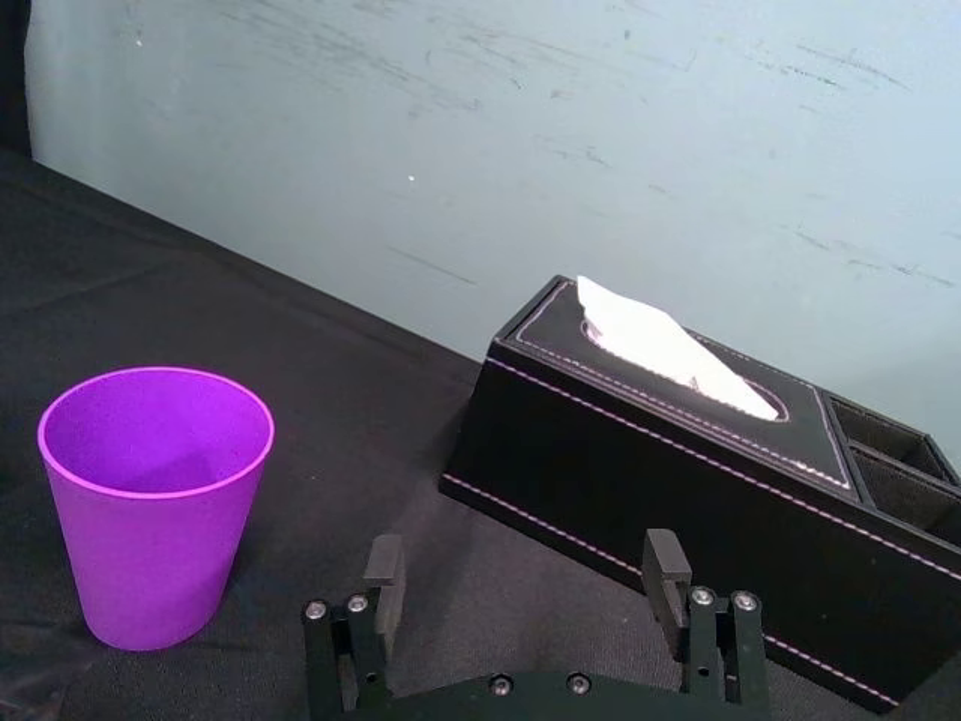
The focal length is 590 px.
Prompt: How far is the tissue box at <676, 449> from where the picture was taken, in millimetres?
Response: Around 259 millimetres.

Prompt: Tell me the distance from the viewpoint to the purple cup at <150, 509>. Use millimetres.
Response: Estimated at 156 millimetres.

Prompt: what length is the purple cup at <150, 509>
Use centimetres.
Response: Estimated 9.4 centimetres.

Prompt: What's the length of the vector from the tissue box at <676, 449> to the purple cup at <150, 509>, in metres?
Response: roughly 0.201 metres

